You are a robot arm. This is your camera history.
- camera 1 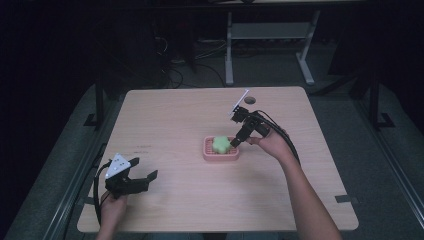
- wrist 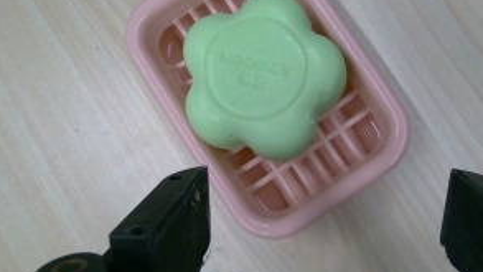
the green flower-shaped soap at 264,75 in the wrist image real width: 62mm
